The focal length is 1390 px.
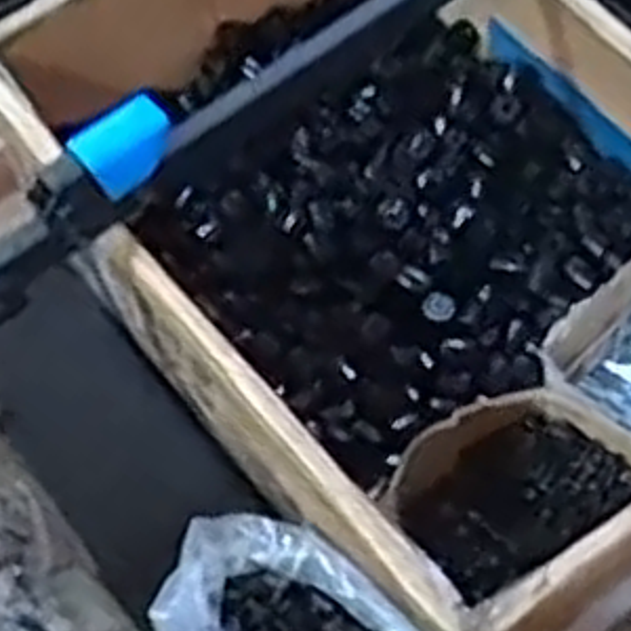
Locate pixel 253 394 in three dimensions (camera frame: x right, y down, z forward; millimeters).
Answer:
(-35, 45, 783)

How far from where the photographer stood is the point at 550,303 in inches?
37.69

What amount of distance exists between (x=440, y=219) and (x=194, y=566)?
35.0 cm

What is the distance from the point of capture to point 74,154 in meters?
0.79

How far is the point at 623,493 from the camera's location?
0.85 metres

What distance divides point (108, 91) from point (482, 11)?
27.9 centimetres

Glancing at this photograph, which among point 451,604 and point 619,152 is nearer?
point 451,604

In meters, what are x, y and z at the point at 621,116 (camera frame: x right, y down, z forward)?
(0.207, -0.133, 0.953)

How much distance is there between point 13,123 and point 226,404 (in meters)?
0.24

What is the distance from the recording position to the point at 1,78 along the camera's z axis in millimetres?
914

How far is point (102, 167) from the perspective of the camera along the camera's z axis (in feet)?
2.60

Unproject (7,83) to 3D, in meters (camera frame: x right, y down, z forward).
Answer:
(-0.195, -0.146, 0.909)

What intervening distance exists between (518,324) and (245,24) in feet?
1.05

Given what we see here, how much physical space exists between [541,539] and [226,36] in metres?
0.45

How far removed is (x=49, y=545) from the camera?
75.0cm

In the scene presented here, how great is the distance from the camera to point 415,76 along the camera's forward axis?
106.4 centimetres

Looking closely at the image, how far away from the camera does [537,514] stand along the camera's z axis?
0.87 metres

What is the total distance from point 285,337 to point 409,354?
8.4 centimetres

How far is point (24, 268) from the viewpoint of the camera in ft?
2.63
